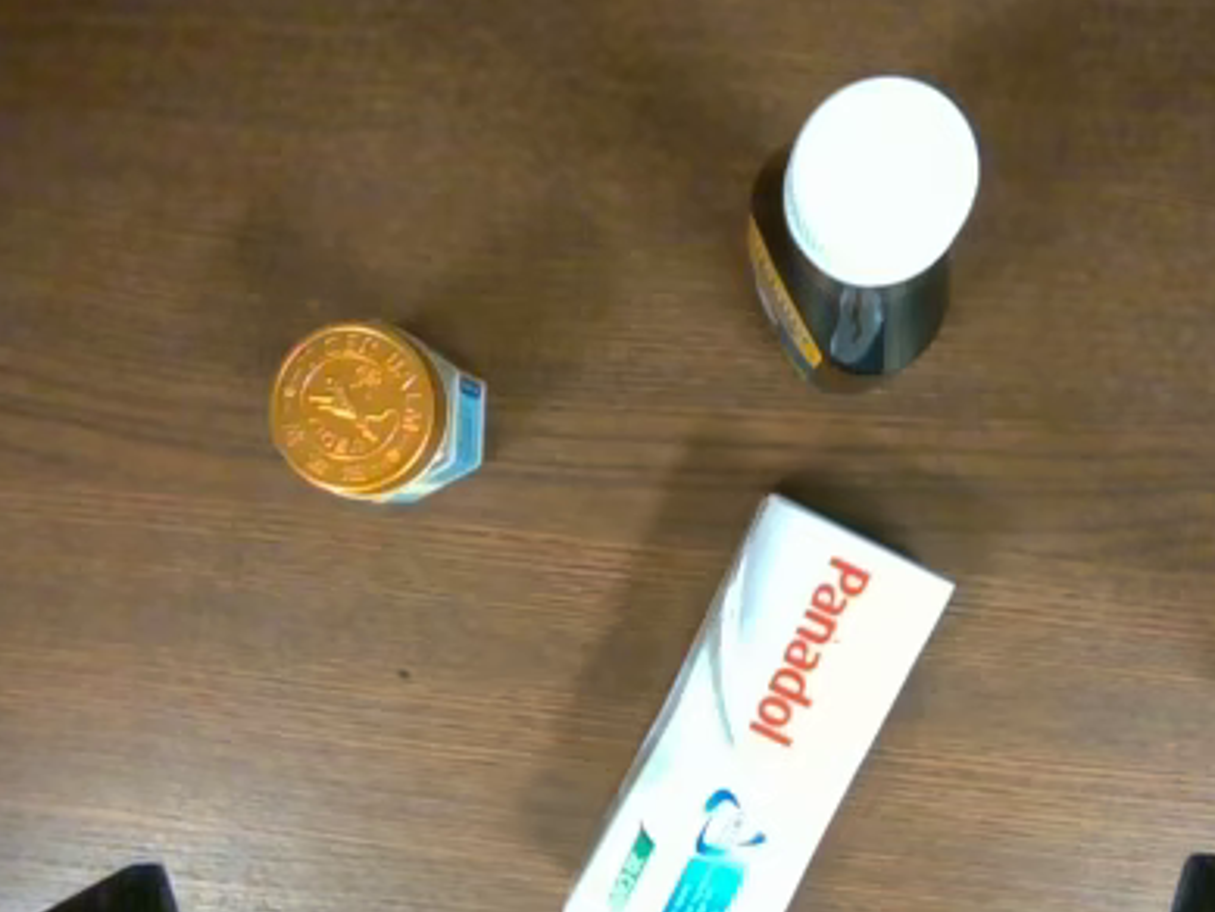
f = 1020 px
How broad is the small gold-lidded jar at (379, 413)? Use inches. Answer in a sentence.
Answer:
It's about 2.0 inches across.
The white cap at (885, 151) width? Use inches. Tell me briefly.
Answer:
Close to 1.3 inches.
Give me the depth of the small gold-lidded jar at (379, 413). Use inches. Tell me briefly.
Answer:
Around 9.0 inches.
